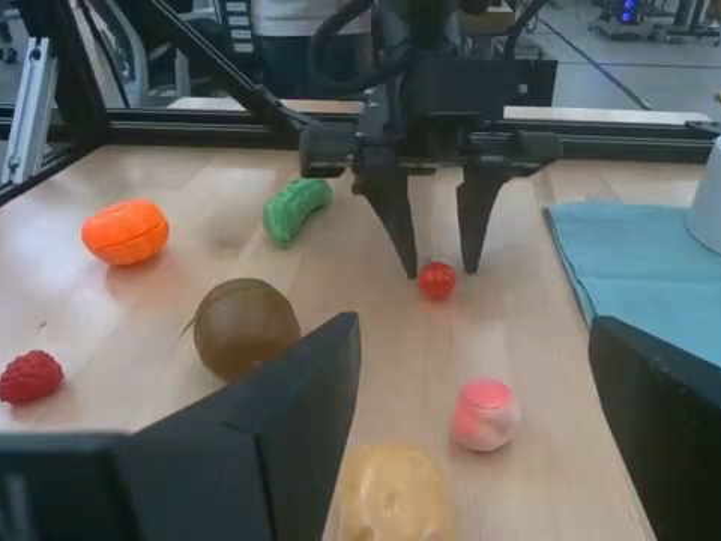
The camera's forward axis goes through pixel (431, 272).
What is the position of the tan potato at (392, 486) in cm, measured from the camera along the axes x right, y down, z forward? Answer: (-1.3, 8.1, 17.9)
